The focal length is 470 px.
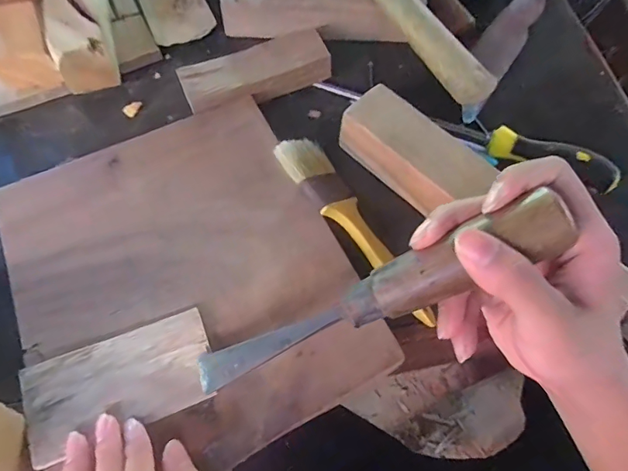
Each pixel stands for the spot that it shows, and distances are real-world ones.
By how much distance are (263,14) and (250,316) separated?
28.2cm

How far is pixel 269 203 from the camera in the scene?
346mm

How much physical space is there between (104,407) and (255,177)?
0.184m

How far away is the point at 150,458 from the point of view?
264 millimetres

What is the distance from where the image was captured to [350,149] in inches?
15.75

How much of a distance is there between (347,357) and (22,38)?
14.48 inches

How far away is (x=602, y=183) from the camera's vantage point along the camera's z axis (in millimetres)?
384

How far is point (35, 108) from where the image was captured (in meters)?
0.411

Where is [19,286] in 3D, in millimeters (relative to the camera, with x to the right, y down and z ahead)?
(-204, 35, 325)

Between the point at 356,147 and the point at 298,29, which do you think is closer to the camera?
the point at 356,147

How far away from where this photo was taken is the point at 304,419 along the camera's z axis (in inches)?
11.58

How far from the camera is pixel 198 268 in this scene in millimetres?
329

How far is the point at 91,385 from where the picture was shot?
11.46 inches

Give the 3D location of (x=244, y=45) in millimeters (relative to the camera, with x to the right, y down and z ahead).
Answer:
(-67, -185, 454)

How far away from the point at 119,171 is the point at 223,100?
0.336 ft

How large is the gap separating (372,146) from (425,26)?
106 mm

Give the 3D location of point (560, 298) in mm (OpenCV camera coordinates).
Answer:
(113, 29, 213)

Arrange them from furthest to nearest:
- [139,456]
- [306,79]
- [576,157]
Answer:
[306,79] → [576,157] → [139,456]

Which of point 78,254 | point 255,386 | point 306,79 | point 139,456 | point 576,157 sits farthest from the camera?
point 306,79

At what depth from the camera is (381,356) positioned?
1.030 feet

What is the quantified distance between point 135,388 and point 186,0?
1.194 feet

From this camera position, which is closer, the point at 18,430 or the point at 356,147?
the point at 18,430
